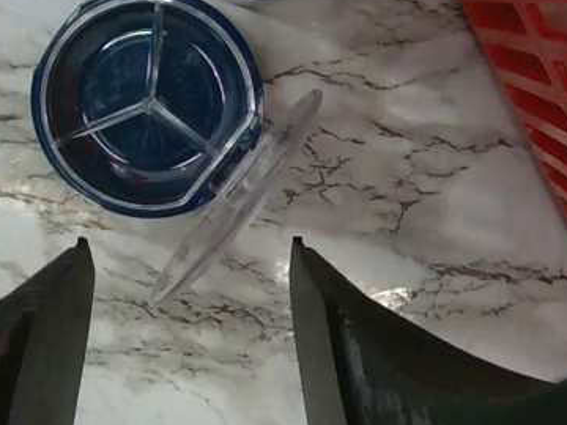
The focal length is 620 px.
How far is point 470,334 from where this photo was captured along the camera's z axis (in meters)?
0.25

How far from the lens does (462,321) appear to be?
24.4 cm

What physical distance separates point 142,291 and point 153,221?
0.093 feet

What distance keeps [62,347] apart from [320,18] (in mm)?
138

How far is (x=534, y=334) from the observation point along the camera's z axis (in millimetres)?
248

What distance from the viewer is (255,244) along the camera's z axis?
0.23 metres

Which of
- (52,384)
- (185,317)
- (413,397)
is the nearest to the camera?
(413,397)

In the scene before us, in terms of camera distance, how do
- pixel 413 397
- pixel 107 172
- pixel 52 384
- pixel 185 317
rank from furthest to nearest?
pixel 185 317, pixel 107 172, pixel 52 384, pixel 413 397

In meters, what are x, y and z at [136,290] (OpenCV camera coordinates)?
(-0.055, 0.029, 0.228)

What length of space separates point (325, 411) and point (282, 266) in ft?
0.40

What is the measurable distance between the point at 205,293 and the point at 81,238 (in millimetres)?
50

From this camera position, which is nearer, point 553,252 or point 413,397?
point 413,397

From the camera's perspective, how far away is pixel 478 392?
0.07 metres

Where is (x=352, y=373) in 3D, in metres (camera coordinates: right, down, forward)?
(0.009, 0.023, 0.091)

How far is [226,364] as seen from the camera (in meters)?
0.24

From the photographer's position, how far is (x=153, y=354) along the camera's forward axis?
0.24 meters

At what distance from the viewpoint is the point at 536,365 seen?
0.25m

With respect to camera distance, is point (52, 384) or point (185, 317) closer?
point (52, 384)

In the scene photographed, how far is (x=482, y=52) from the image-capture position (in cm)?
21.4

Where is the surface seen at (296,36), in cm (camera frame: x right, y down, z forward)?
(0.4, -5.9, 20.7)

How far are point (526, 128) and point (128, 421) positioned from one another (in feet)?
0.59

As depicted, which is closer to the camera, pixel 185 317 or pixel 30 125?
pixel 30 125

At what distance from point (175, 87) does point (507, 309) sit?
149 millimetres
